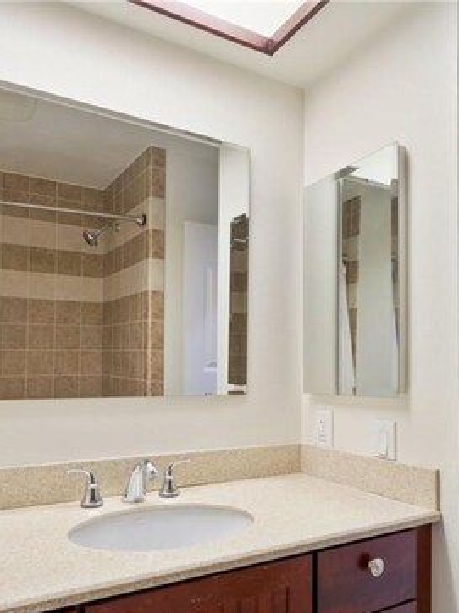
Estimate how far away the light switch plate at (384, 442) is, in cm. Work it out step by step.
Edge pixels: (385, 420), (384, 459)
Real size ≈ 11.6 cm
Size in the image = √((385 − 384)² + (459 − 420)²) = 39 px
Focal length ≈ 540 px
Distance from the camera = focal length × real size / size in the image = 540 × 11.6 / 39 = 160.6 cm
